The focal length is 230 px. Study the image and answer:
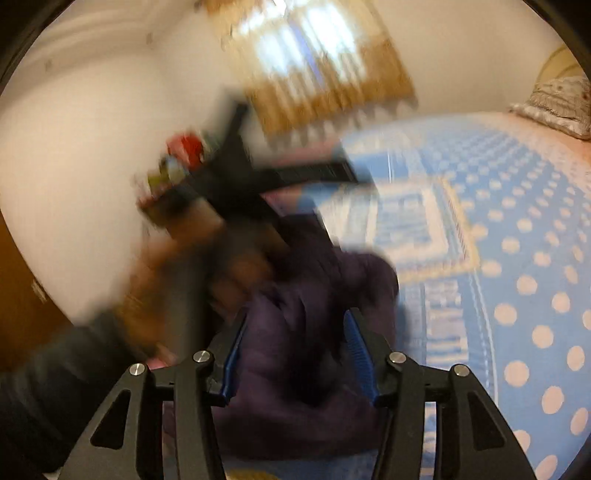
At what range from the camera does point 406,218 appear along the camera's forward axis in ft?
1.169

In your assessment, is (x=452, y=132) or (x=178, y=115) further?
(x=178, y=115)

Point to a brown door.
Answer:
[23,295]

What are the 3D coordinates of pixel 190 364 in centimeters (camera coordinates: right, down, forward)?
(-3.9, 3.9, 6.8)

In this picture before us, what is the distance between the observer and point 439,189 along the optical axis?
0.373 metres

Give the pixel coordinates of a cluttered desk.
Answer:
[174, 177]

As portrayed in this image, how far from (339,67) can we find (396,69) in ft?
1.455

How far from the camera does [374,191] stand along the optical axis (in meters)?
0.473

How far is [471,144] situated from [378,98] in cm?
128.2

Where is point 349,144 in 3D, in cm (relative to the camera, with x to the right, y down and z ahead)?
(22.2, -48.3, 90.4)

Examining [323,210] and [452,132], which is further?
[452,132]

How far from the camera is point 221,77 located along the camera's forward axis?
1620mm

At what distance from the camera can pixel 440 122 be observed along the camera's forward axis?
2.452 feet

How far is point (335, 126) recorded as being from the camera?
1.710 m

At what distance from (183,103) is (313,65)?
5.001ft

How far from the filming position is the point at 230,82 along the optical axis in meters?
1.649

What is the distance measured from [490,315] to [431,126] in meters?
0.887

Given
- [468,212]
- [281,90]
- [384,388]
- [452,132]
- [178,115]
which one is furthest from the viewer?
[178,115]

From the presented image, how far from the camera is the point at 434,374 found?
0.211 feet
